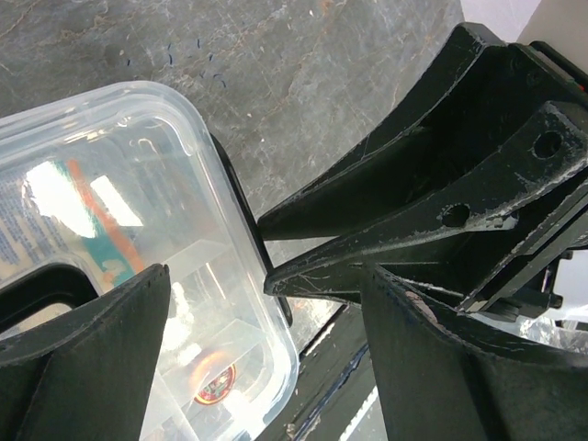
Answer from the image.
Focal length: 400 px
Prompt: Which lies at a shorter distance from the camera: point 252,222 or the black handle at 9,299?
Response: The black handle at 9,299 is nearer the lens.

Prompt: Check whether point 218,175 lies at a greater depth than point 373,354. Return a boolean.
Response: True

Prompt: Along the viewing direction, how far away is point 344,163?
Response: Estimated at 174 millimeters.

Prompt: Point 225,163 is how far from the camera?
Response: The depth is 172 millimeters.

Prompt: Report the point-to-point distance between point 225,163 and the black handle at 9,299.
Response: Roughly 94 millimeters.

